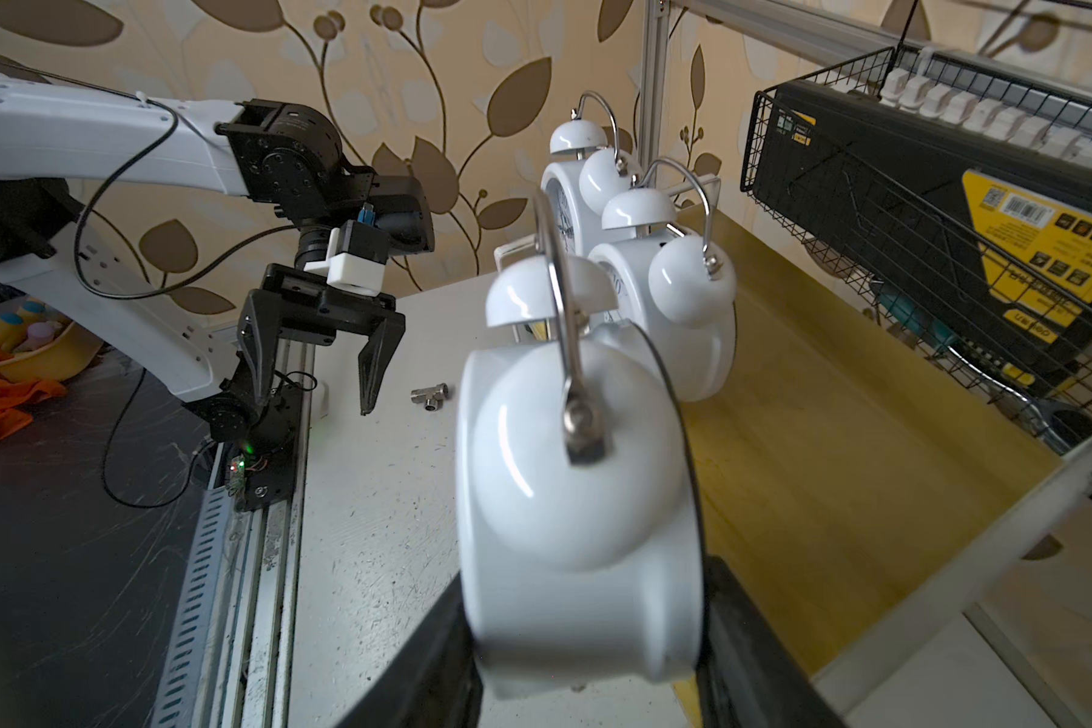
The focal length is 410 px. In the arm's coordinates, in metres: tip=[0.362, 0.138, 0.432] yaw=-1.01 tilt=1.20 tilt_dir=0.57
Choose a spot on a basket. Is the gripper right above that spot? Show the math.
Basket: at (940, 281)
Spot straight below the gripper: (592, 657)
Error right in the picture: about 0.222 m
Error up in the picture: about 0.180 m
Picture right, in the arm's axes = (cos(yaw), sin(yaw)) = (cos(-1.01), sin(-1.01)) = (0.532, -0.847)
Picture up, in the arm's axes = (-sin(yaw), cos(yaw)) = (0.847, 0.532)
Move = error right * picture right + error up * picture up = 0.222 * (0.532, -0.847) + 0.180 * (0.847, 0.532) = (0.271, -0.092) m
New position = tip + move = (0.362, 0.138) + (0.271, -0.092) = (0.633, 0.046) m
Distance to move = sqrt(0.271^2 + (-0.092)^2) = 0.286 m
Lined up (within 0.02 m)? 0.286 >= 0.02, so no
